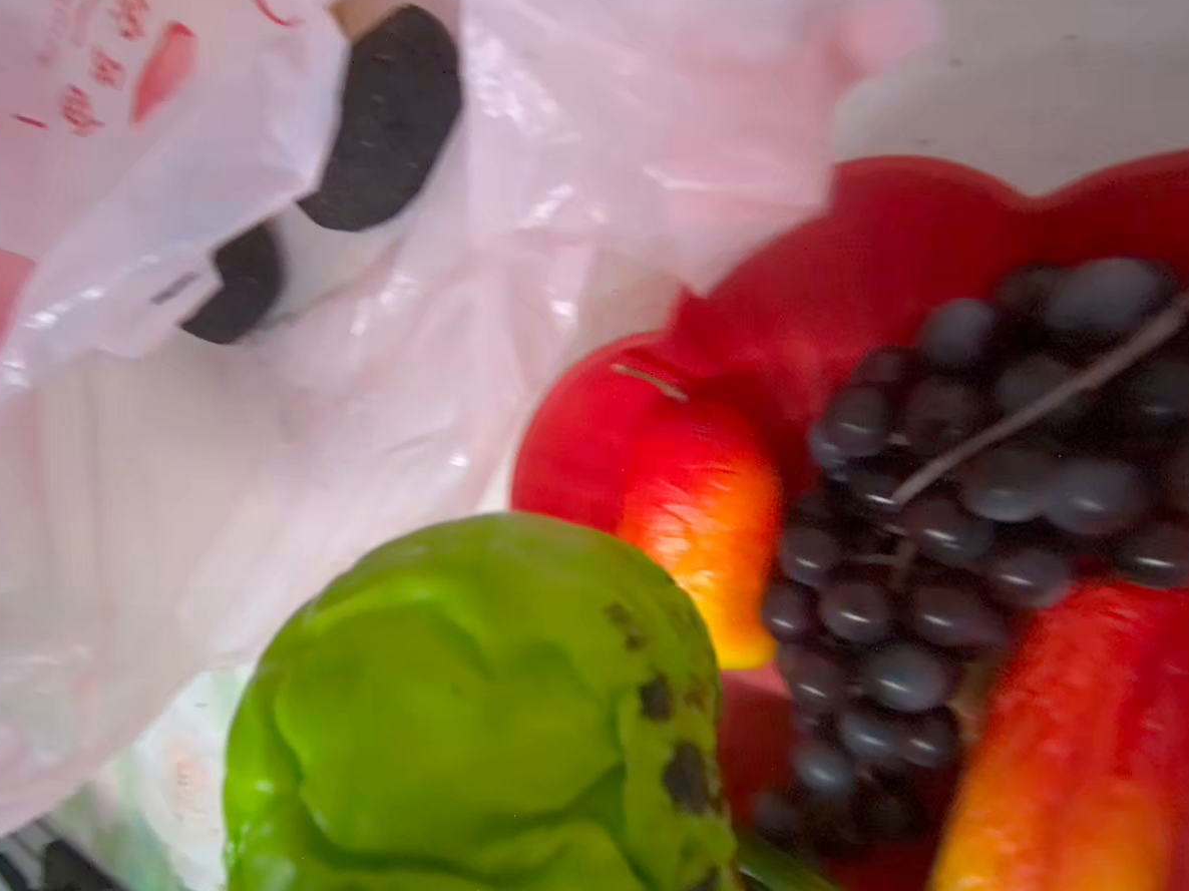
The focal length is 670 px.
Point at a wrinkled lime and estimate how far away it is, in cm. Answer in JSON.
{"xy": [490, 796], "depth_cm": 6.4}
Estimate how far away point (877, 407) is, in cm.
16.8
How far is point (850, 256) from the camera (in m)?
0.183
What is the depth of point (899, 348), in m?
0.177
